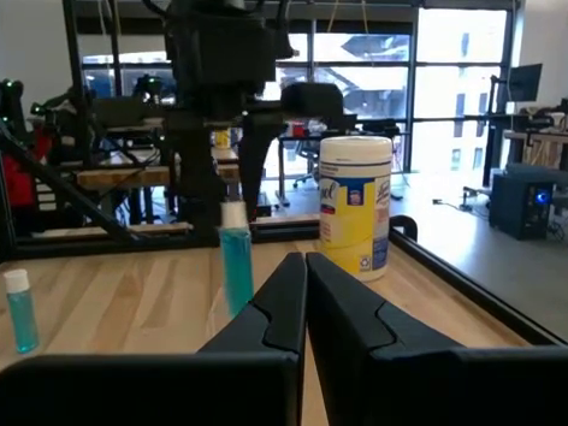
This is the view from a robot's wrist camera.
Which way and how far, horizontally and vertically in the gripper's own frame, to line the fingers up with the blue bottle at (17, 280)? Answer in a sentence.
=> To line the gripper up with the blue bottle at (17, 280) in its own frame, it should move 28.9 centimetres to the left and 17.0 centimetres down.
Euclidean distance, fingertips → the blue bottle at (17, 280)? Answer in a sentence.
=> Measured from the fingertips, the blue bottle at (17, 280) is 43.1 centimetres away.
